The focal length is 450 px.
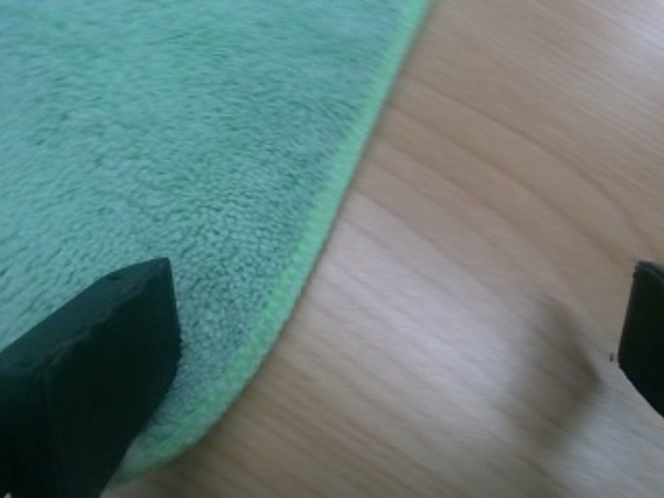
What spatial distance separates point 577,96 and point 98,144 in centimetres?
12.8

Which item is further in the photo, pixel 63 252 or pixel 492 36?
pixel 492 36

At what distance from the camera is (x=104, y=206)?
9.8 cm

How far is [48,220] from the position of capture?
9.7 centimetres

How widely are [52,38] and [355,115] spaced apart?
0.078 metres

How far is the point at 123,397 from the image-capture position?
0.227ft

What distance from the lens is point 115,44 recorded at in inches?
4.53

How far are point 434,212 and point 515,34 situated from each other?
2.68 inches

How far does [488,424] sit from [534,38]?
11.3 centimetres

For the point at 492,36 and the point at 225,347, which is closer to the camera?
the point at 225,347

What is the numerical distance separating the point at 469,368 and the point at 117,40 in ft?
0.384

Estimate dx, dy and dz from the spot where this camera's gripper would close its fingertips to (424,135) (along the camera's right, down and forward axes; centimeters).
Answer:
(1.0, -3.7, 0.9)

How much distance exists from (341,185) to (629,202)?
0.252ft

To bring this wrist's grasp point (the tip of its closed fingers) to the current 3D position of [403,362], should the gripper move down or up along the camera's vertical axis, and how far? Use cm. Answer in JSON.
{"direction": "down", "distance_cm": 1.9}

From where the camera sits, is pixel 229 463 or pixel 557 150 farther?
pixel 557 150

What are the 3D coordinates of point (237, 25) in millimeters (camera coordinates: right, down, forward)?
(-25, -59, 119)

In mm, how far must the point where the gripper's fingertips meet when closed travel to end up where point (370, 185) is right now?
23

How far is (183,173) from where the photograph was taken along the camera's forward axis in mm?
101

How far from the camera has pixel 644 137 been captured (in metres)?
0.122

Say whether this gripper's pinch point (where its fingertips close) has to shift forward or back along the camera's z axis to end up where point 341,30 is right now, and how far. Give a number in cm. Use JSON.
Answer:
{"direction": "forward", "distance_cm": 2.1}

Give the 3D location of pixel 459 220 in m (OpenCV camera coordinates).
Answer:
(0.032, -0.007, 0.112)

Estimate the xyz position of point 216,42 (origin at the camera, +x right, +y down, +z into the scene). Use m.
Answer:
(-0.029, -0.053, 0.116)

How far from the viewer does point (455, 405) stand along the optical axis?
97 mm

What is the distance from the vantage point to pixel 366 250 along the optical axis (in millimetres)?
109

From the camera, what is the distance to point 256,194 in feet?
0.326
